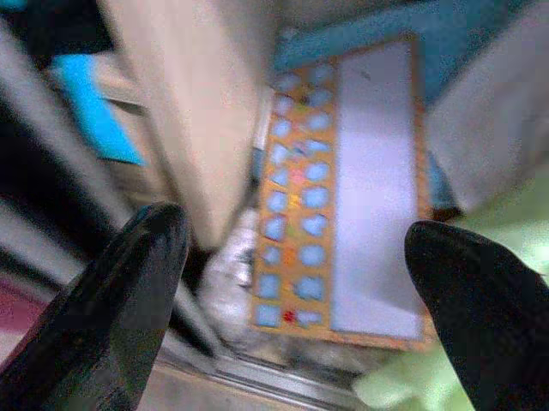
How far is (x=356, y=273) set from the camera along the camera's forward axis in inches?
15.20

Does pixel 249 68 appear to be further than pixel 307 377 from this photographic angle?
No

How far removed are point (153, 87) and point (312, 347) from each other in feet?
1.32

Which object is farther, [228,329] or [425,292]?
[228,329]

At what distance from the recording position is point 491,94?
33.5 centimetres

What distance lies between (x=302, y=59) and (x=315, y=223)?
0.24m

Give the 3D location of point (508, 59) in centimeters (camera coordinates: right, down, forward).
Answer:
(21.4, -13.5, 32.2)

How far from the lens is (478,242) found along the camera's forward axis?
7.7cm

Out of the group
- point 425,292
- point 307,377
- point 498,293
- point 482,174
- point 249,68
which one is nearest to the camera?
point 498,293

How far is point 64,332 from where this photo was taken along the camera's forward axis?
55mm

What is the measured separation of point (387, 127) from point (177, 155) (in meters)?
0.25

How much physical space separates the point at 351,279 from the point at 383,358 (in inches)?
3.98

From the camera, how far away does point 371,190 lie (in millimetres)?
403

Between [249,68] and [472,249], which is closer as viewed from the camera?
[472,249]

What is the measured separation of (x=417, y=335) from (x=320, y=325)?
0.10 m

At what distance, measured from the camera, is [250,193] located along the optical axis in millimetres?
514

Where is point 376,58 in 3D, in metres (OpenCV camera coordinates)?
(0.126, -0.188, 0.445)

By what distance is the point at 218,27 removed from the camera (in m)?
0.30

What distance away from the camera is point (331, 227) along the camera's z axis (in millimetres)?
415

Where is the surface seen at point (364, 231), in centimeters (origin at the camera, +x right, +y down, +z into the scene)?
(9.7, 3.0, 39.5)

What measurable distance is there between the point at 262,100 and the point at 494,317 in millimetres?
454

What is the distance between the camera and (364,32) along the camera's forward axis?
457mm

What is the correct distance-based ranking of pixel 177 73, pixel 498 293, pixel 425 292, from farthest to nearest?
pixel 177 73, pixel 425 292, pixel 498 293
